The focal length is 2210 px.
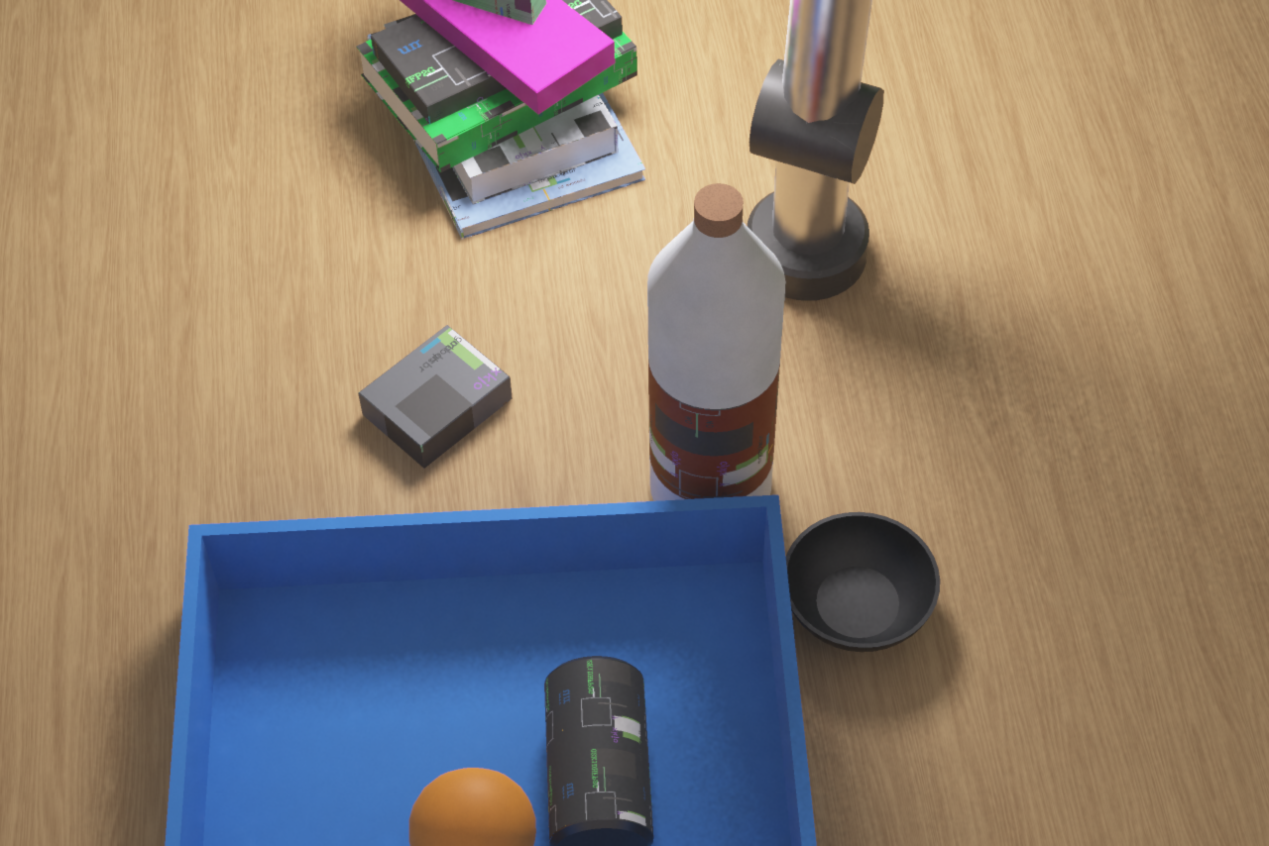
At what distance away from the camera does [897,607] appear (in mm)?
1529

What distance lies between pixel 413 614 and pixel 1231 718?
0.561m

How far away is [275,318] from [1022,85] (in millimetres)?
639

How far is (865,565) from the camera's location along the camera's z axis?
60.95 inches

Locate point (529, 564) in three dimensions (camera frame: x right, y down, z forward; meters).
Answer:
(-0.073, 0.099, 1.539)

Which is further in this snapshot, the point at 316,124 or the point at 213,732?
the point at 316,124

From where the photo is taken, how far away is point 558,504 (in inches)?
62.45

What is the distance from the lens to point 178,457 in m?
1.614

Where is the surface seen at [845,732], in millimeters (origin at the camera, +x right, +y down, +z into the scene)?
(141, 208, 1479)

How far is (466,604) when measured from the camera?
1.536 metres

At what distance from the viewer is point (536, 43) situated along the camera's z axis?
1.677 meters

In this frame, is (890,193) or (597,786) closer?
(597,786)

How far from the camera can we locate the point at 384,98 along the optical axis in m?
1.751

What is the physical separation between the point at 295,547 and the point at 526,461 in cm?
19.3

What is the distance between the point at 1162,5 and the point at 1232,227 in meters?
0.245

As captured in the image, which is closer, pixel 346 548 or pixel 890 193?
pixel 346 548

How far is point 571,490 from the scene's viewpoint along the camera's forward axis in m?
1.593
